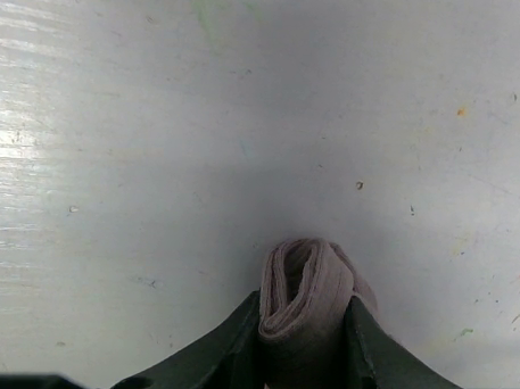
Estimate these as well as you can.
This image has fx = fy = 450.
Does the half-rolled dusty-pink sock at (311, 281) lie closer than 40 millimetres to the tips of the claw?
Yes
